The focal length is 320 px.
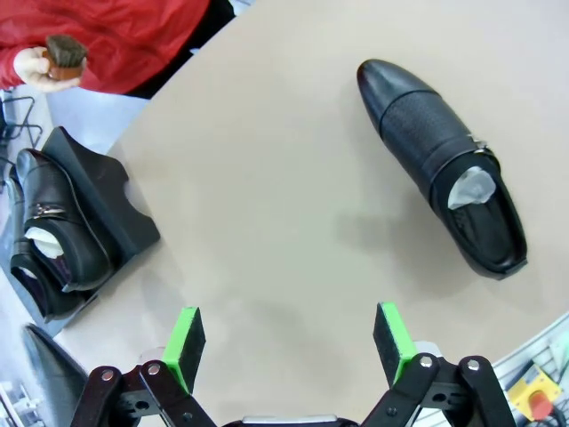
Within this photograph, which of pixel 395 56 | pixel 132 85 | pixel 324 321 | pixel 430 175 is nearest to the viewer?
pixel 430 175

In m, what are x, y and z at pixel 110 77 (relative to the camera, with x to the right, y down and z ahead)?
(-0.371, -0.301, 0.573)

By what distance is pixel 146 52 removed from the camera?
0.564 m

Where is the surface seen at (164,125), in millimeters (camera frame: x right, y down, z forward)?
(-189, -146, 468)

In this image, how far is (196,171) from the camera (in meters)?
0.451

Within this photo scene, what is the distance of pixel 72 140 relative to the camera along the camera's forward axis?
412 millimetres

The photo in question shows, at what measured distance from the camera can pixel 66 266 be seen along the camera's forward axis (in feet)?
1.204

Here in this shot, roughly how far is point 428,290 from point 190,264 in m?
0.331

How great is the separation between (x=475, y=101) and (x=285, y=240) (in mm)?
292

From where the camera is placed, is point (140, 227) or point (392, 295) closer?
point (392, 295)

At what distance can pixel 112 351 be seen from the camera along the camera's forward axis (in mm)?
558

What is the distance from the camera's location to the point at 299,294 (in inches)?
16.09

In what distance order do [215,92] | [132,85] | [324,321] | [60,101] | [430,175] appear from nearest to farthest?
[430,175], [324,321], [215,92], [132,85], [60,101]

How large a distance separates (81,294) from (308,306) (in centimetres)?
37.0

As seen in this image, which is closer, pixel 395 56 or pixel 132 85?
pixel 395 56

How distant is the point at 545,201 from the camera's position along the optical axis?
0.961ft

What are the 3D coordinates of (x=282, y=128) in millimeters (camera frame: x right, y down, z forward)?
(-4, -116, 402)

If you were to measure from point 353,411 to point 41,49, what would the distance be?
2.499 ft

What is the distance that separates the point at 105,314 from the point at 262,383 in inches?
13.63

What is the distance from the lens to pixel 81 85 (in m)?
0.575

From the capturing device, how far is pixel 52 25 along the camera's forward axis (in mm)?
388

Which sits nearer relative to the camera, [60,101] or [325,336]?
[325,336]

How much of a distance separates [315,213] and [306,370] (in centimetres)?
21.6
